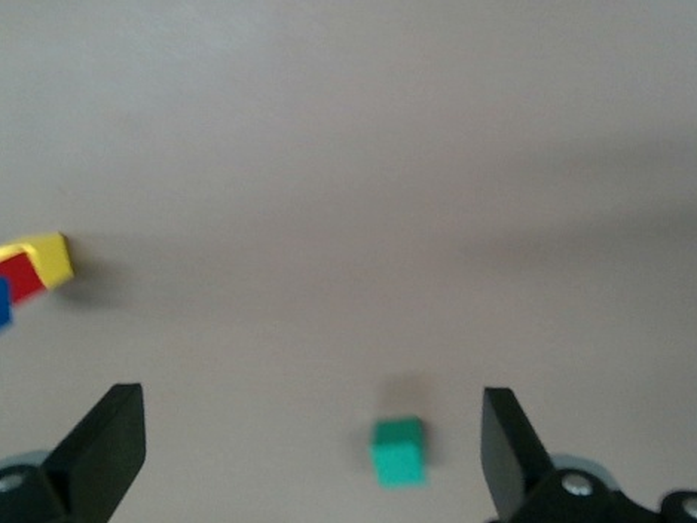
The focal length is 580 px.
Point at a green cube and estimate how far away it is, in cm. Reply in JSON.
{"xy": [399, 439], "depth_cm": 61.0}
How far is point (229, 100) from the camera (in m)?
0.59
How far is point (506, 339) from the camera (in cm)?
60.2
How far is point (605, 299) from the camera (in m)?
0.58
